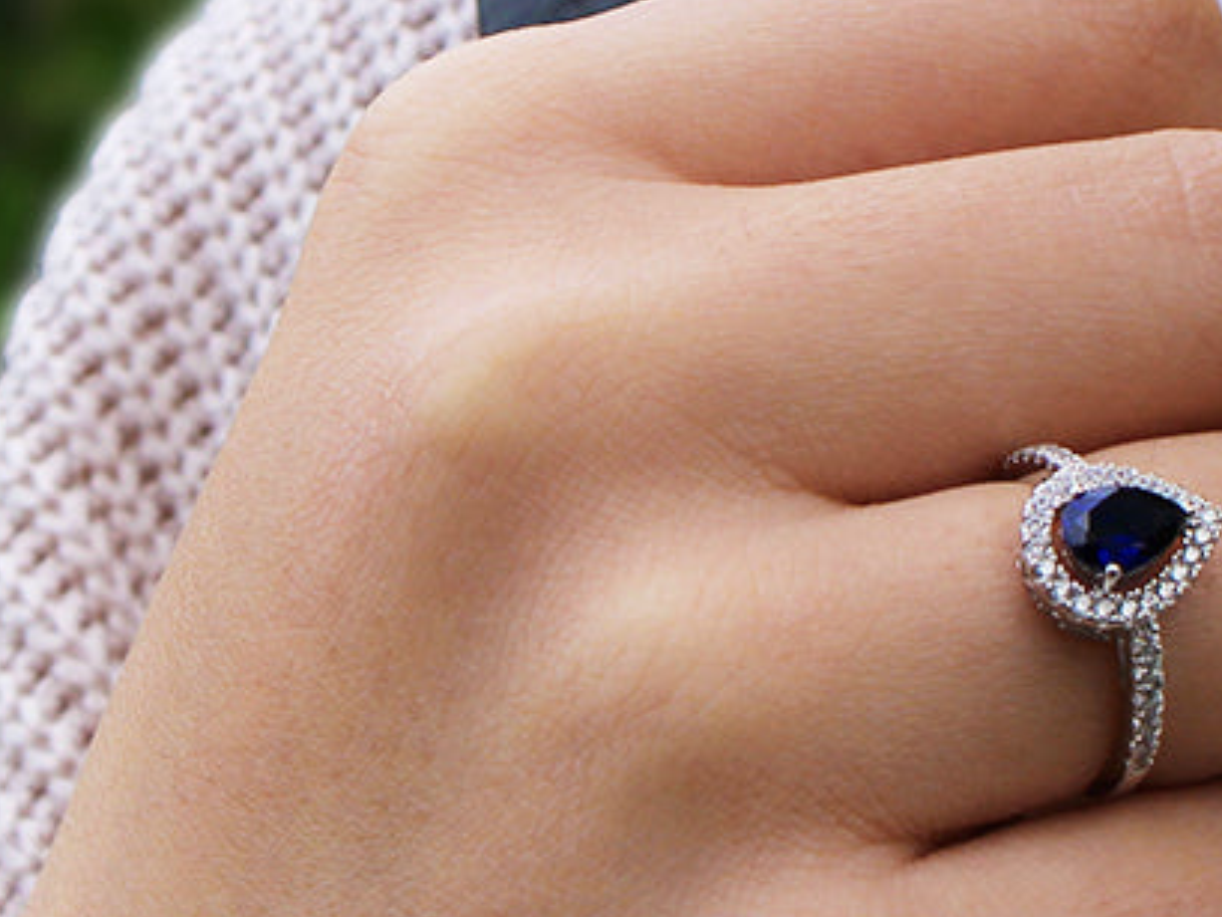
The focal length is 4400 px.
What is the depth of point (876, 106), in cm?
24.8
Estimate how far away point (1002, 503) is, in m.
0.237
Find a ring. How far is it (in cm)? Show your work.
Pixel: (1112, 572)
Opposite edges: (1089, 458), (1148, 772)
Span in pixels = sqrt((1148 - 1089)**2 + (772 - 458)**2) = 319 px
Actual span ~ 1.7 cm
Distance = focal length * actual span / span in pixels = 4400 * 1.7 / 319 = 23.4 cm
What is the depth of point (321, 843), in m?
0.245
